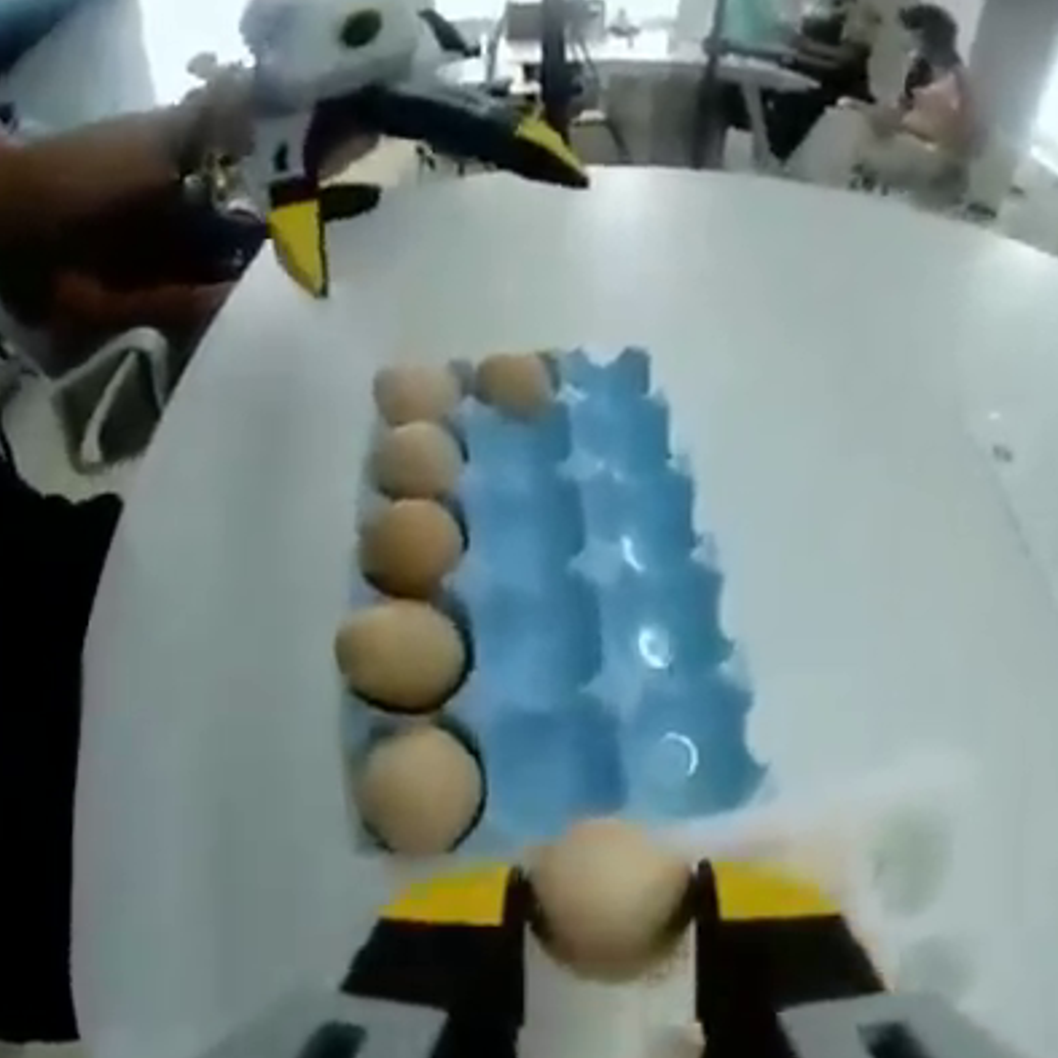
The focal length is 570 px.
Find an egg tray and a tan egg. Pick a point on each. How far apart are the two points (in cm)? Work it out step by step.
Egg tray: pixel (600, 702), depth ≈ 19.0 cm
Tan egg: pixel (608, 884), depth ≈ 10.3 cm
Gap across the image ≈ 2.3 cm
Depth gap = 19.0 − 10.3 = 8.7 cm
Distance = √(gap across the image² + depth gap²) = √(2.3² + 8.7²) = 9.0 cm
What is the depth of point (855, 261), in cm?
43.1
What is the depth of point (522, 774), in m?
0.185
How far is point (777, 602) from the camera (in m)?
0.246
